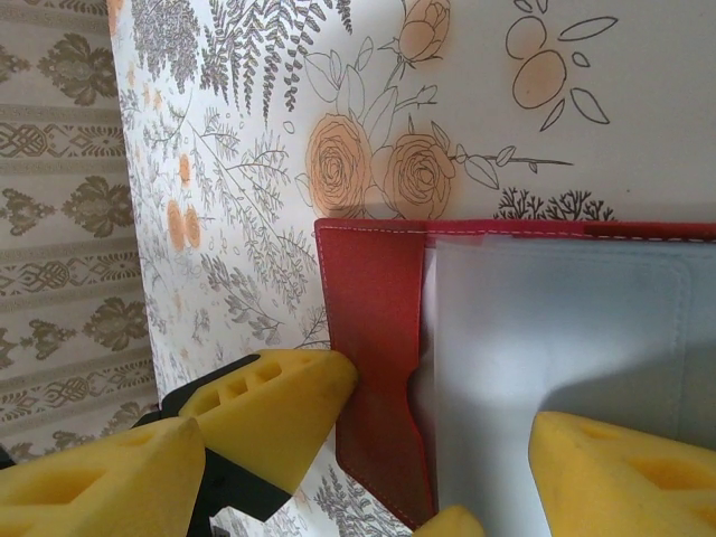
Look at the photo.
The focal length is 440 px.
<question>I need to know which of the surface at (605, 92) and the surface at (388, 402) is farther from the camera.</question>
<answer>the surface at (388, 402)</answer>
<question>Need depth of the surface at (255, 160) from the camera. Report lengths in cm. Round it.</question>
<answer>21cm</answer>
<question>depth from camera for the surface at (543, 22)
Report lengths in cm. Round it.</question>
<answer>9cm</answer>
<question>Find the real distance, not the image one, between the surface at (63, 238) and the surface at (255, 160). Report lengths in cm. Round it.</question>
<answer>38cm</answer>
<question>Say the depth of the surface at (373, 465). Report lengths in cm. Round it.</question>
<answer>17cm</answer>
<question>What's the depth to the surface at (63, 238)? Report lengths in cm. Round it.</question>
<answer>47cm</answer>
<question>the depth at the surface at (332, 472)? Report lengths in cm. Round it.</question>
<answer>20cm</answer>
